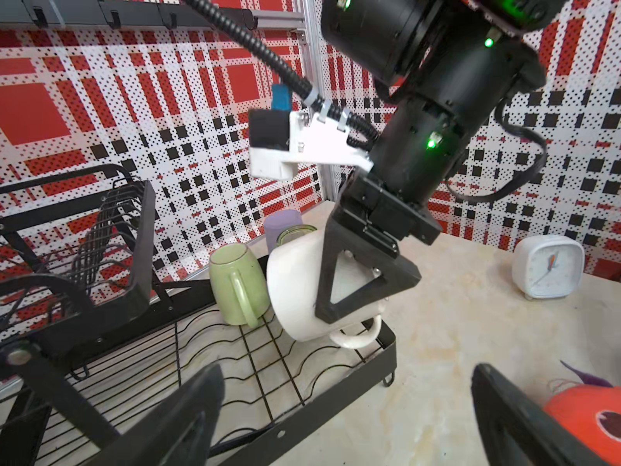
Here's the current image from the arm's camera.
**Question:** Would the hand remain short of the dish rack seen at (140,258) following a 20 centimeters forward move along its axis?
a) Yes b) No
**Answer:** b) No

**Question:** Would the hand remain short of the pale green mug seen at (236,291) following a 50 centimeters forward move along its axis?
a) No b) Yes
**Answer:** a) No

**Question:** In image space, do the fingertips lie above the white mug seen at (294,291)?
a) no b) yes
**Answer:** a) no

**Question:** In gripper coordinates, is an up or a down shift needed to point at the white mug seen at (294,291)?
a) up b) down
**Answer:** b) down

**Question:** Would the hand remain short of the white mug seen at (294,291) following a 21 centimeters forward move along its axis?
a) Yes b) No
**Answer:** b) No

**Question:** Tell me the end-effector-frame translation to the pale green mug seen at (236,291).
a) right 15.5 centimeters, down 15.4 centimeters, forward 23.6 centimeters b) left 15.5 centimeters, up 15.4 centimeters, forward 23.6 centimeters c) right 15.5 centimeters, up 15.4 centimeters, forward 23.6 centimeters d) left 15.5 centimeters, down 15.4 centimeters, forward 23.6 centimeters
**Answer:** d) left 15.5 centimeters, down 15.4 centimeters, forward 23.6 centimeters

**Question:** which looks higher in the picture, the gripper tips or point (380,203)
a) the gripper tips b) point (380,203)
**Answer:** b) point (380,203)

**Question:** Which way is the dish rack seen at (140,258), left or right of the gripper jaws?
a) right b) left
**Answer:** b) left

